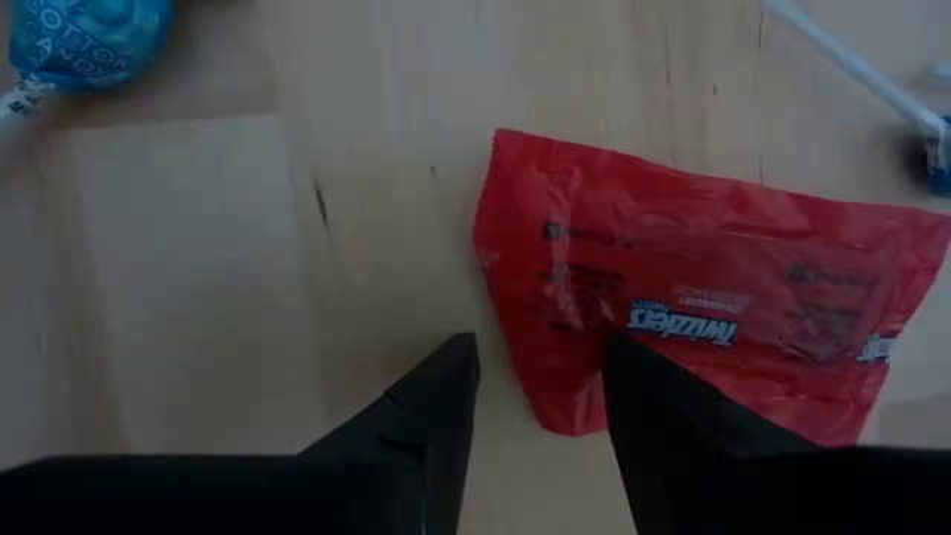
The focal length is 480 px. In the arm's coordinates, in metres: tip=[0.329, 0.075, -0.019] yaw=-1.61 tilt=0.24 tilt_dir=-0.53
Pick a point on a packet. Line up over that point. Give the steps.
Packet: at (764, 281)
Spot straight below the gripper: (525, 350)
Gap right in the picture ≈ 0.045 m
Gap up in the picture ≈ 0.018 m
Picture right, in the arm's axes = (cos(yaw), sin(yaw)) = (cos(-1.61), sin(-1.61)) = (-0.039, -0.999)
Picture up, in the arm's axes = (-sin(yaw), cos(yaw)) = (0.999, -0.039)
Move = gap right × picture right + gap up × picture up = 0.045 × (-0.039, -0.999) + 0.018 × (0.999, -0.039) = (0.016, -0.046) m
New position = tip + move = (0.329, 0.075) + (0.016, -0.046) = (0.345, 0.029) m
Distance to move = √(0.016² + (-0.046)²) = 0.049 m
Lined up already (within 0.02 m)? 0.049 ≥ 0.02, so no
